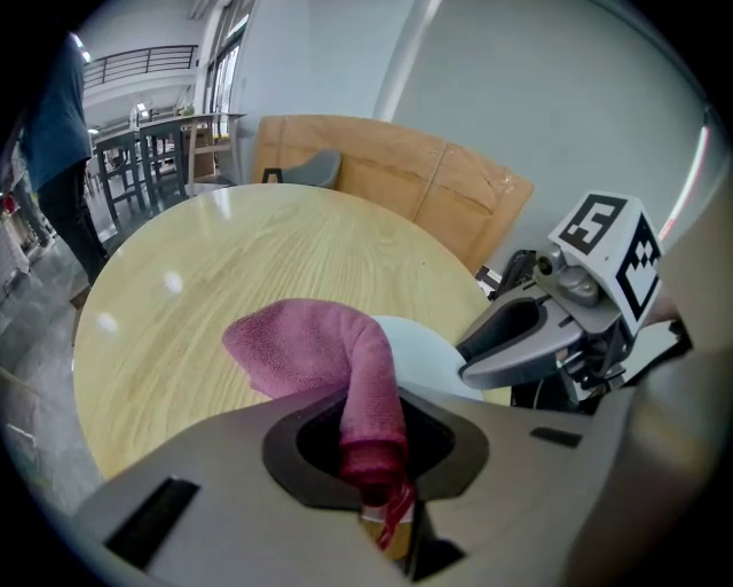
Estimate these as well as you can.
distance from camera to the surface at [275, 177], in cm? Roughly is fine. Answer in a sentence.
The surface at [275, 177] has a depth from the camera of 94 cm.
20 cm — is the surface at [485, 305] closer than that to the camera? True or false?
false
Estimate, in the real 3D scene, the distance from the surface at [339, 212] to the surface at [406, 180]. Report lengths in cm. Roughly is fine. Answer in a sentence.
The estimated distance from the surface at [406, 180] to the surface at [339, 212] is 62 cm.
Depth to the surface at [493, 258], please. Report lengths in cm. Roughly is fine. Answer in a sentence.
The estimated depth of the surface at [493, 258] from the camera is 85 cm.
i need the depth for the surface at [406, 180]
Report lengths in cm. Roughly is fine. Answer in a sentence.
From where the picture was taken, the surface at [406, 180] is about 75 cm away.
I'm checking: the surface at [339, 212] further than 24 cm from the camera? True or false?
true
